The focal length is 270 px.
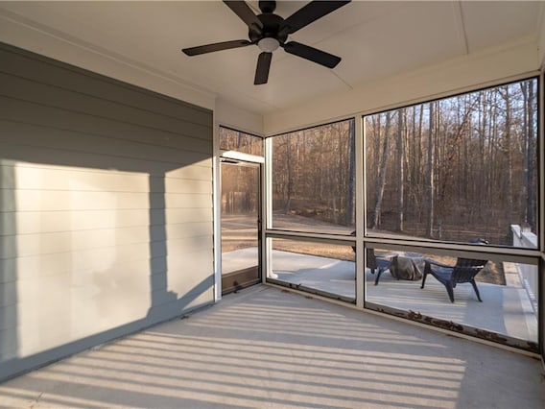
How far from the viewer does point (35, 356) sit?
237cm

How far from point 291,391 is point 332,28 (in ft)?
9.35

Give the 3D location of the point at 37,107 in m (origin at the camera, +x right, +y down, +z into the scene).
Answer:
(-1.96, -0.82, 2.38)

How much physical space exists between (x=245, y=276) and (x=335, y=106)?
287cm

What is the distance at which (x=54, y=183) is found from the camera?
2.46 m

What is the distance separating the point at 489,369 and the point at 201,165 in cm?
358

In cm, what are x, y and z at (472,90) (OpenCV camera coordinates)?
(202, -114, 266)

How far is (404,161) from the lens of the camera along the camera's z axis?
125 inches

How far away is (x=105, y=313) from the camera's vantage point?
9.03 feet

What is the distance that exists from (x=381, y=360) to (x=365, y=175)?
2077 millimetres

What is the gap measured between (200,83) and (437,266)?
11.6 feet

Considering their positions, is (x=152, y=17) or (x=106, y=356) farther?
(x=106, y=356)

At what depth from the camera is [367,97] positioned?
3330 mm

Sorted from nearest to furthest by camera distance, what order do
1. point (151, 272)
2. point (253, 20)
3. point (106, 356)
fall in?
point (253, 20) < point (106, 356) < point (151, 272)

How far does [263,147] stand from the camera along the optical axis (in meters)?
4.53

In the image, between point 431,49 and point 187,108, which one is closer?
point 431,49

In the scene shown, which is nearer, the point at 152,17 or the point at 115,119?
the point at 152,17

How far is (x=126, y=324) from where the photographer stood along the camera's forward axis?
2904 millimetres

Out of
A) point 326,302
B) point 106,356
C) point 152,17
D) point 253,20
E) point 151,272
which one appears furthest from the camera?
point 326,302

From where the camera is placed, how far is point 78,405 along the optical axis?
1.95 metres

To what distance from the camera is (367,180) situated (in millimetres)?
3445

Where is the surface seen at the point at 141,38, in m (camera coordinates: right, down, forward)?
(-1.14, -1.45, 2.45)

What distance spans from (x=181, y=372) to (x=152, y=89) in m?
2.84
